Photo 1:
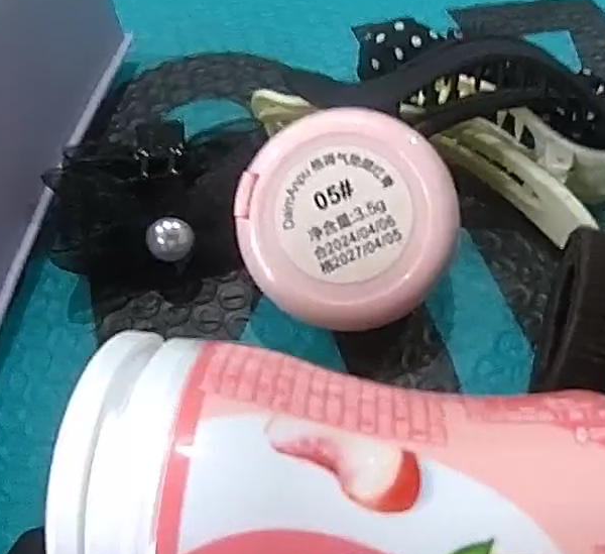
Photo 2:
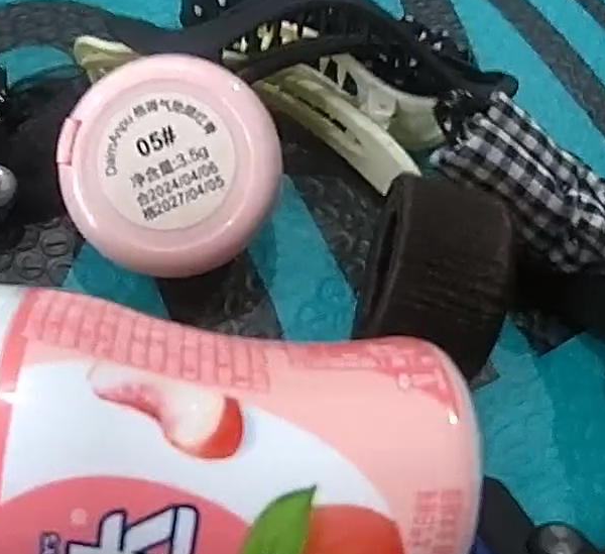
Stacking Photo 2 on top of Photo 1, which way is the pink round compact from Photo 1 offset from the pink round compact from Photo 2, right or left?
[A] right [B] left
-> A
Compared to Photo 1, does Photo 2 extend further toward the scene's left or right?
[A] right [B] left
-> A
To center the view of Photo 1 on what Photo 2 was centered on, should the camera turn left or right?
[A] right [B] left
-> A
